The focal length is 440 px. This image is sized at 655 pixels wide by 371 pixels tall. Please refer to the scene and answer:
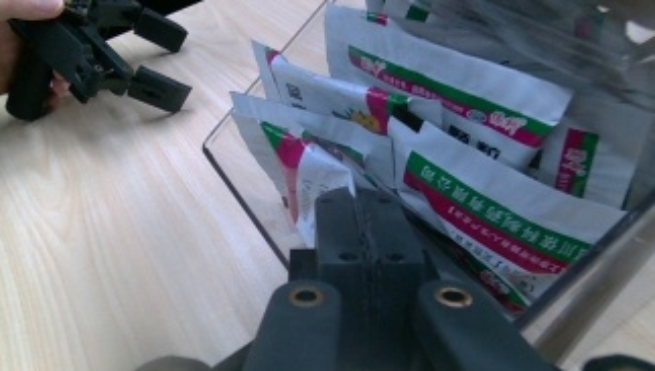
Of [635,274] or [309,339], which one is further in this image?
[635,274]

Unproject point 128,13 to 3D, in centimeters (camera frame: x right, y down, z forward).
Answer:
(-16.5, -14.3, 36.3)

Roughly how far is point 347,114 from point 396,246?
0.066 metres

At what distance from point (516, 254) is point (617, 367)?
6.3 cm

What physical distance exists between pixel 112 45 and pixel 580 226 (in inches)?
17.04

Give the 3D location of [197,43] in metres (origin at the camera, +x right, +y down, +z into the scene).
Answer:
(-0.118, -0.129, 0.400)

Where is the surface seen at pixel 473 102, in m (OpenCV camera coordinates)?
(0.037, -0.021, 0.113)

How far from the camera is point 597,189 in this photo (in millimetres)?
116

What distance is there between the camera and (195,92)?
346mm

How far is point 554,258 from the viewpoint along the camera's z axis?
11.4cm

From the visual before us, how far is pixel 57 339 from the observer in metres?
0.211

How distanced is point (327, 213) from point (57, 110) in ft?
1.139

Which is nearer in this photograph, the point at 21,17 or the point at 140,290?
the point at 140,290

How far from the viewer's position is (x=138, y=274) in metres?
0.232

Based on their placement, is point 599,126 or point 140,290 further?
point 140,290

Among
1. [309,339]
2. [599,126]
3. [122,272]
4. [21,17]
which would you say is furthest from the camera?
[21,17]

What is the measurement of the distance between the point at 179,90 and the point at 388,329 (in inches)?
10.96

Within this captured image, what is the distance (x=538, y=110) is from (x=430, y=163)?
0.030 m

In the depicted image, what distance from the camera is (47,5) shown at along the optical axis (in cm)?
26.7

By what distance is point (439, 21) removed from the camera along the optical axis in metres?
0.137

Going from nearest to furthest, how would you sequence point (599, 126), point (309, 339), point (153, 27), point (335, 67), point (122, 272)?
1. point (309, 339)
2. point (599, 126)
3. point (335, 67)
4. point (122, 272)
5. point (153, 27)

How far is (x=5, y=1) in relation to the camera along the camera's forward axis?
261mm

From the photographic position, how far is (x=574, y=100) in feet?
0.352
